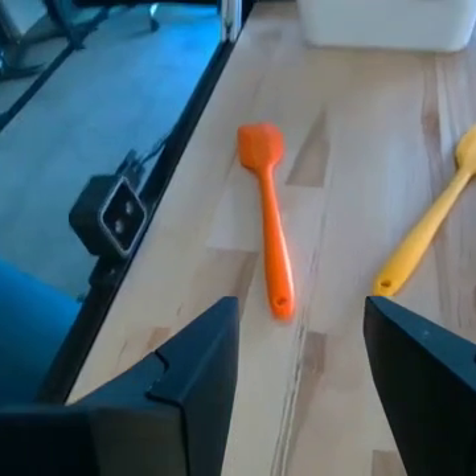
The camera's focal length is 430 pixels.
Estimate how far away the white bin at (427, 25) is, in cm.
44.3
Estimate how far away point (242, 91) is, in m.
0.449
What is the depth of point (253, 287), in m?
0.296
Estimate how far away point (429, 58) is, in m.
0.447
